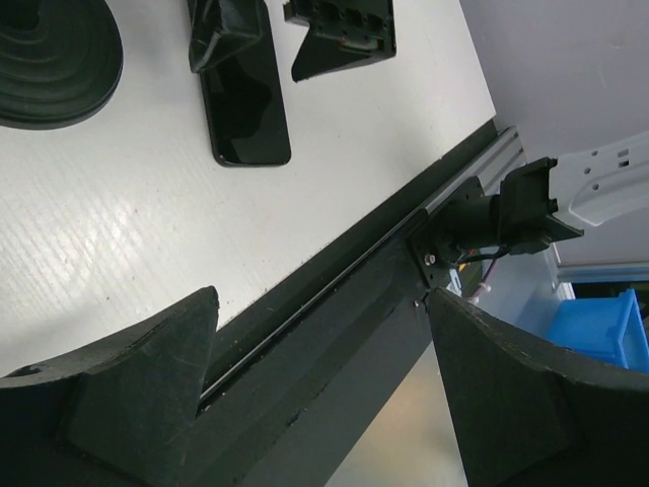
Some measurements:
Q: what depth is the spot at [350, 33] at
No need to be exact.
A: 24 cm.
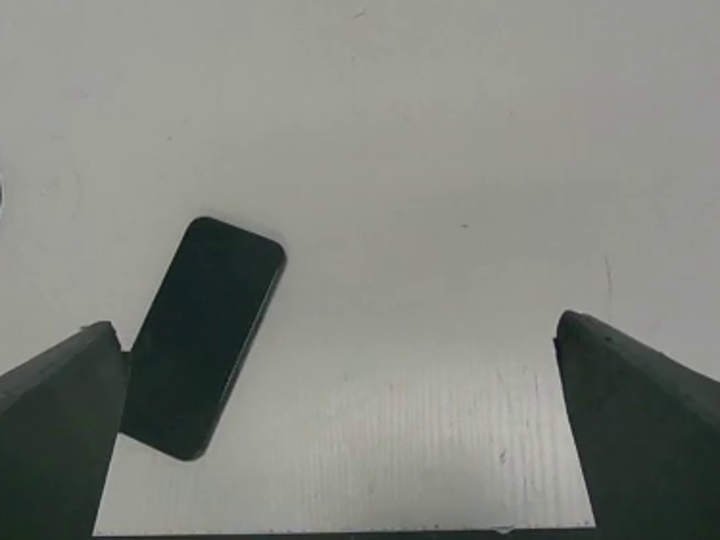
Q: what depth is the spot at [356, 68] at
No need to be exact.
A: 51 cm.
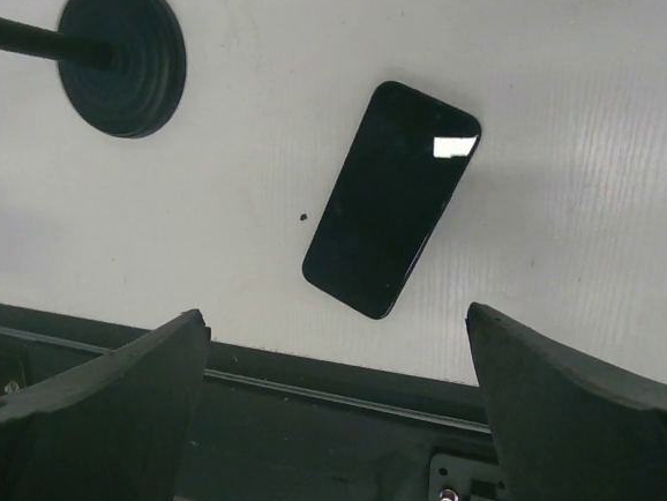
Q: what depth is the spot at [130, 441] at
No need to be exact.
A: 9 cm.
